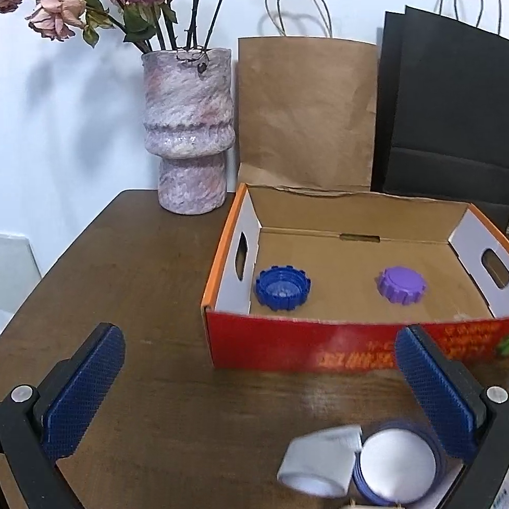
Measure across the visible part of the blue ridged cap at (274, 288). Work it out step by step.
True size ≈ 5.5 cm
Endpoints: (254, 288), (310, 288)
Size in the image = 310 - 254 = 56 px
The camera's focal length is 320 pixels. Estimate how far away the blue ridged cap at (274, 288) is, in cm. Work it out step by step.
Distance from the camera = focal length * true size / size in the image = 320 * 5.5 / 56 = 31.4 cm
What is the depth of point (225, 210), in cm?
48.3
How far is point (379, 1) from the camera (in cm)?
37.7
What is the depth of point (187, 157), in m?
0.407
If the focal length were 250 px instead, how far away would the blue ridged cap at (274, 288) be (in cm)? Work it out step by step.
Distance from the camera = focal length * true size / size in the image = 250 * 5.5 / 56 = 24.6 cm
